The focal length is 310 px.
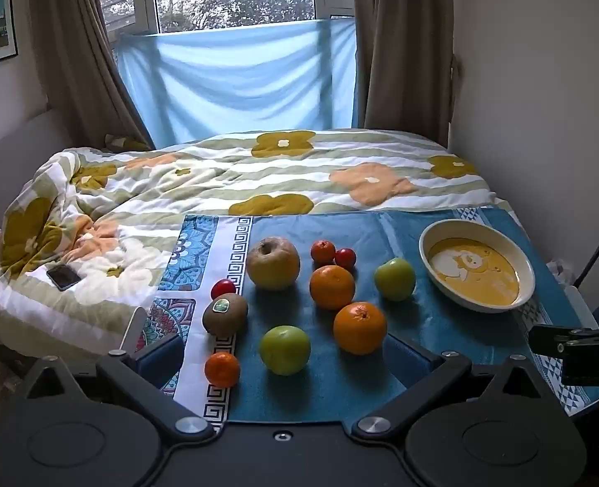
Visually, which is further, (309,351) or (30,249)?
(30,249)

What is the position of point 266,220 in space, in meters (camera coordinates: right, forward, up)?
(-0.059, 0.551, 0.041)

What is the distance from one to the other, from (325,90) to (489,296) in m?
1.519

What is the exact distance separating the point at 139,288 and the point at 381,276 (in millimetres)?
572

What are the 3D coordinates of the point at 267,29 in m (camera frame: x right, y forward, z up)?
(-0.147, 1.333, 1.125)

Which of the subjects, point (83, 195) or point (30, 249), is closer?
point (30, 249)

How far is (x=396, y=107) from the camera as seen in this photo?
148.1 cm

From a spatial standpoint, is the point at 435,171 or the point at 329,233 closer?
the point at 329,233

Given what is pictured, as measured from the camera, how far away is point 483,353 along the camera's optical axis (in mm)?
319

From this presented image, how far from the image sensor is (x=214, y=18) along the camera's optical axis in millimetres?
1271

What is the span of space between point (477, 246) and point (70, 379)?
55.1 centimetres

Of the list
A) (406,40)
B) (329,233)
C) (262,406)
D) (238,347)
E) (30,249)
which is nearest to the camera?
(262,406)

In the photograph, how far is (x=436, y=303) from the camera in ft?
1.258

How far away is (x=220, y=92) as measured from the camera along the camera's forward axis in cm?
152.0

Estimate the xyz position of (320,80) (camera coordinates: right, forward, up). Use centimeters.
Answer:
(12.2, 154.3, 90.1)

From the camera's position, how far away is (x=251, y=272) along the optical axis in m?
0.390

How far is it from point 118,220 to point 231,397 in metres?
0.884

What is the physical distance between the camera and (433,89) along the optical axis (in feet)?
4.606

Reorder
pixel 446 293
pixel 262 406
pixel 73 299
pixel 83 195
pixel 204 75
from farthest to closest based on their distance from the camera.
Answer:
pixel 204 75
pixel 83 195
pixel 73 299
pixel 446 293
pixel 262 406

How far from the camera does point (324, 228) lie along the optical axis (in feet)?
1.729

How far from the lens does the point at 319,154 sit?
47.71 inches

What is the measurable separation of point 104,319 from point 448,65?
1.762 meters

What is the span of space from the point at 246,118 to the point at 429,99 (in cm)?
101.5
